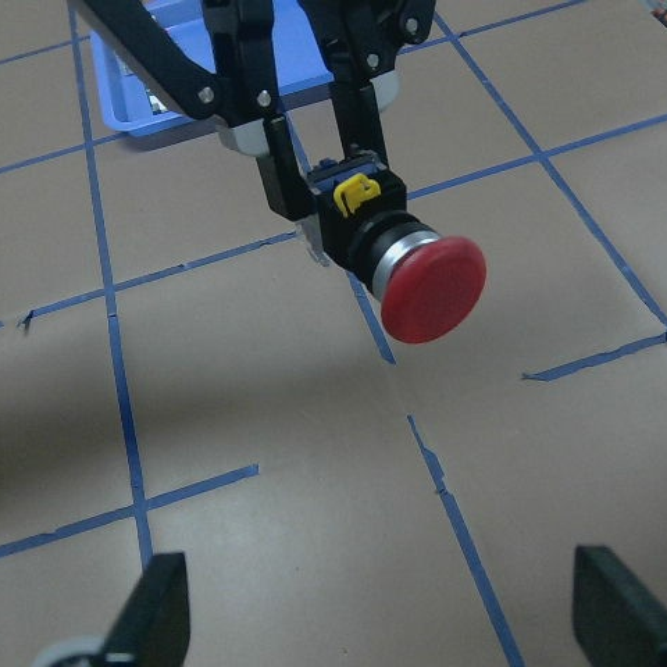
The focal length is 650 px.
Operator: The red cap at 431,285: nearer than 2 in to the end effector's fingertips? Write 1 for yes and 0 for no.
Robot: 0
